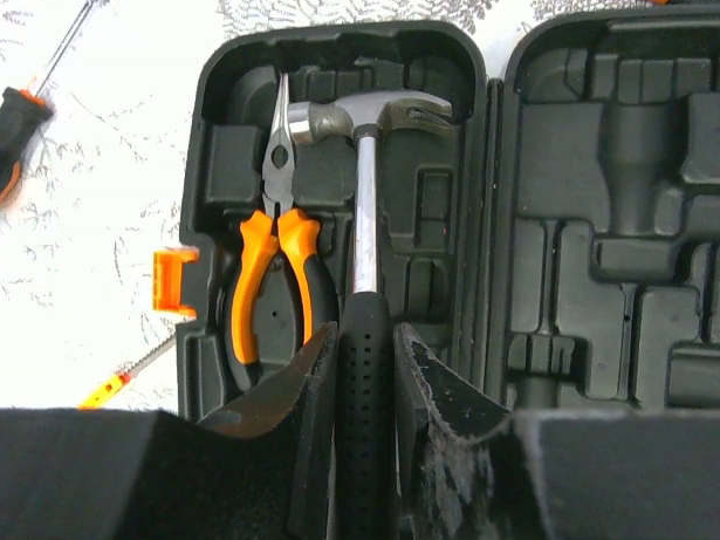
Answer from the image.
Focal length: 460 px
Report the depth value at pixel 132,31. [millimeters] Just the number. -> 278
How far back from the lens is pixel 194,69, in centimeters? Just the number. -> 26.9
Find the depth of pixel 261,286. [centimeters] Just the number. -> 23.9
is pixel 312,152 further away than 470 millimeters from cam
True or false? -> false
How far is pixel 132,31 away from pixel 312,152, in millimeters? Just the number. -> 152
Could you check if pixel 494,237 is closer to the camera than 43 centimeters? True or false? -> true
